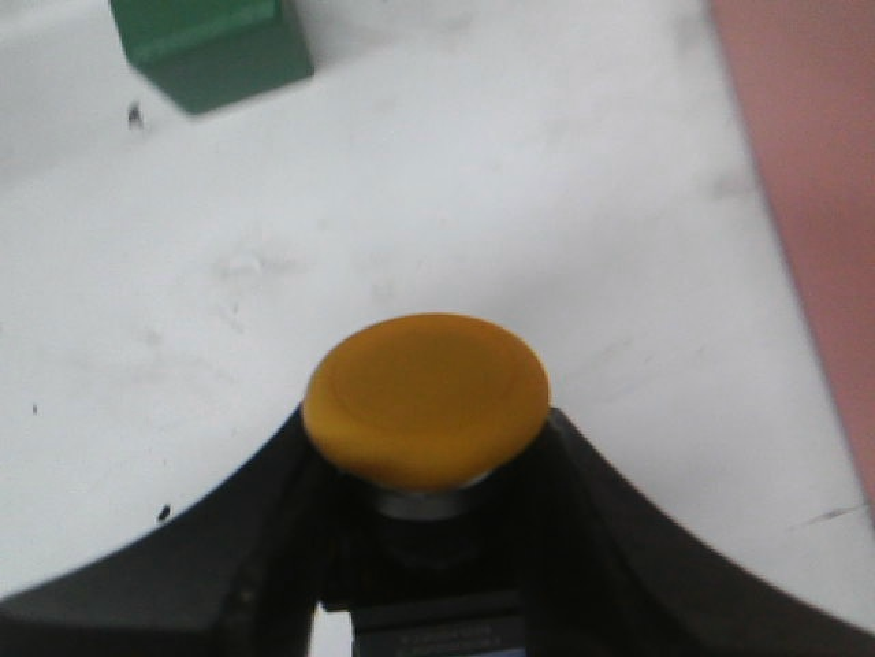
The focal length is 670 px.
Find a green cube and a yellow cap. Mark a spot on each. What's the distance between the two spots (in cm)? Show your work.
Green cube: pixel (211, 54), depth: about 21.8 cm
Yellow cap: pixel (424, 403), depth: about 10.2 cm
Gap in the image plane: about 11.8 cm
Depth gap = 21.8 - 10.2 = 11.6 cm
Straight-line distance = sqrt(gap in the image plane^2 + depth gap^2) = sqrt(11.8^2 + 11.6^2) = 16.5 cm
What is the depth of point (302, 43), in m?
0.25
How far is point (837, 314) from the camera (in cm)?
21.7
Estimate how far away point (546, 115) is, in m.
0.26
